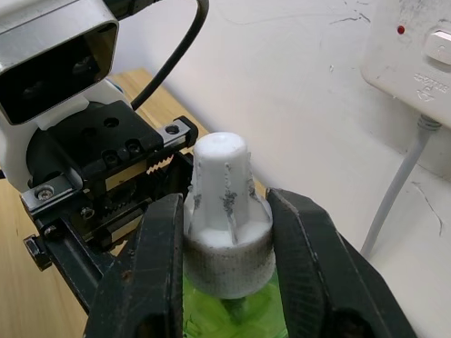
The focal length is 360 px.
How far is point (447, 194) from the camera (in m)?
0.229
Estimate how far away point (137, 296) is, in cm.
6.2
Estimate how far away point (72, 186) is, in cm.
12.8
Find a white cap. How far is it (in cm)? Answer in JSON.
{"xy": [228, 254], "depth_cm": 8.8}
